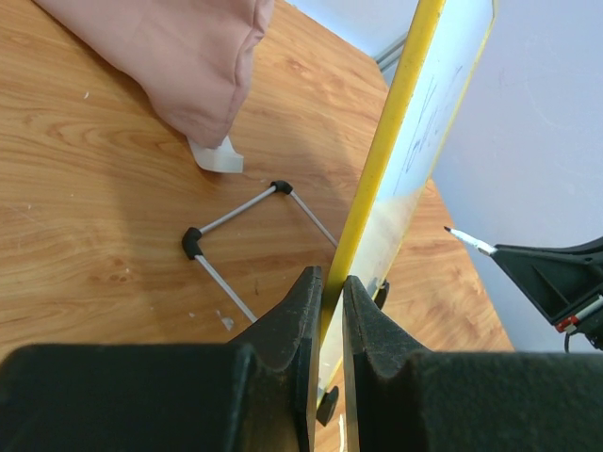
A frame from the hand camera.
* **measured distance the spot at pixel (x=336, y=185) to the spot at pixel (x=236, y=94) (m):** 0.218
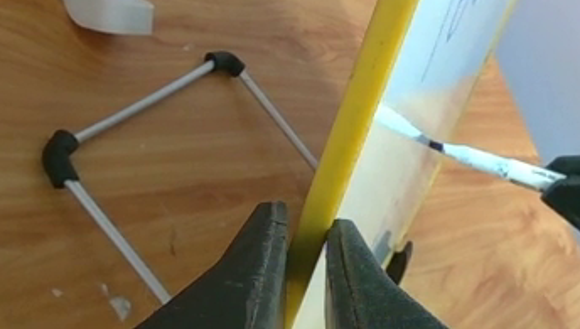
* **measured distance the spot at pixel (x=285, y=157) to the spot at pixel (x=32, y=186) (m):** 0.171
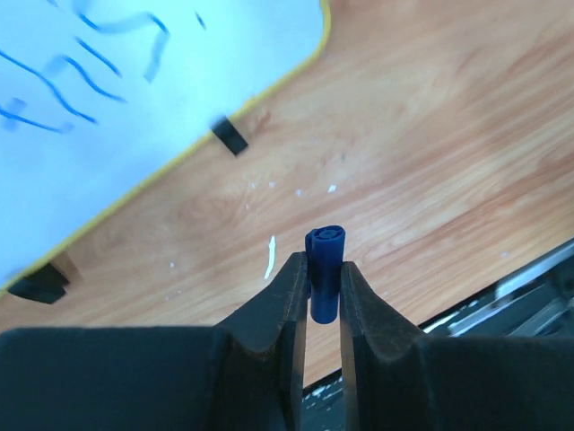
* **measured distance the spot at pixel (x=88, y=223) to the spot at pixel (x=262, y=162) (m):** 0.122
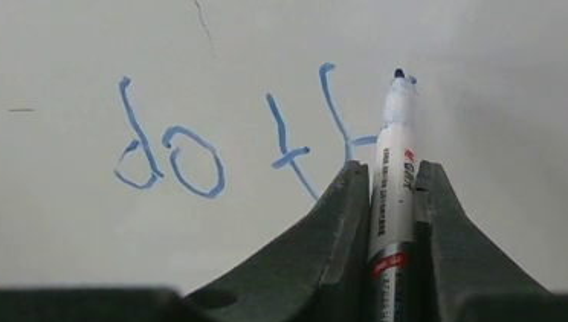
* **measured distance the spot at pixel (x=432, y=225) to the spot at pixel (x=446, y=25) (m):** 0.102
